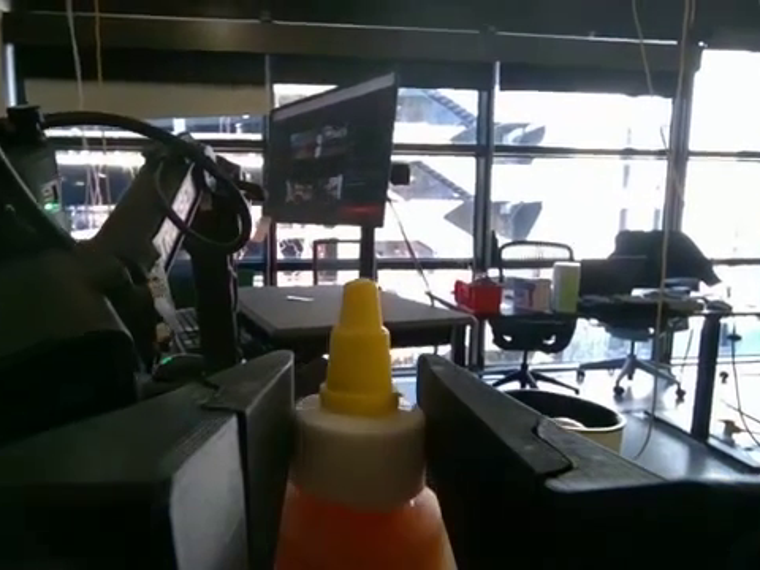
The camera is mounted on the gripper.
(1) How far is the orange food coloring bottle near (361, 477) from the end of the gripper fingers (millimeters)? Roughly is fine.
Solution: 26 millimeters, roughly.
